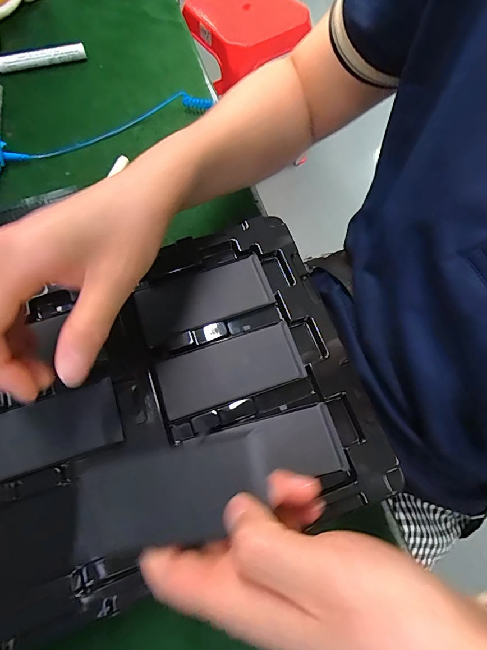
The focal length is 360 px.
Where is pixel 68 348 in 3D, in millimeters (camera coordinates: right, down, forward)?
(-85, 11, 173)

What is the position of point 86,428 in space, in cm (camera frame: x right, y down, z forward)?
(-10.2, 6.7, 23.2)

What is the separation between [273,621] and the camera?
12.6cm

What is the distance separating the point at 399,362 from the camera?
28.5cm

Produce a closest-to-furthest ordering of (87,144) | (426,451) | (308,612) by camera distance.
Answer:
(308,612) → (426,451) → (87,144)

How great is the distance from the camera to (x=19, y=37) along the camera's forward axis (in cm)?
43.4

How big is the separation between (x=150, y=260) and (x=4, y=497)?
0.548 feet

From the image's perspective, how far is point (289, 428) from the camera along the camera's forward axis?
23.7 centimetres

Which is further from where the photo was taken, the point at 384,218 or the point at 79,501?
the point at 384,218

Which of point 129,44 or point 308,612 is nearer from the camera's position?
point 308,612

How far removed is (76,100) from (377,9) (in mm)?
346

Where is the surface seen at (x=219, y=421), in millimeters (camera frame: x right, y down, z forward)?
(-16, 64, 238)

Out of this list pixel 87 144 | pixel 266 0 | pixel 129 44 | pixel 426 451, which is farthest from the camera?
pixel 266 0

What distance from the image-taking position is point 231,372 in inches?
9.81

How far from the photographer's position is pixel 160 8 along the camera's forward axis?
18.99 inches

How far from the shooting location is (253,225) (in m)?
0.29

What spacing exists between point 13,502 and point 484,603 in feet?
0.85

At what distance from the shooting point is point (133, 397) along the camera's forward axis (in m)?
0.24

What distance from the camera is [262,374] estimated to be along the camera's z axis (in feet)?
0.82

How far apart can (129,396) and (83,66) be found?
1.378 ft

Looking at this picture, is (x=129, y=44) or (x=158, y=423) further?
(x=129, y=44)

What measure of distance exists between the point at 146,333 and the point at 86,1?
499 mm

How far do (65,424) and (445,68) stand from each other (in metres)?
0.31
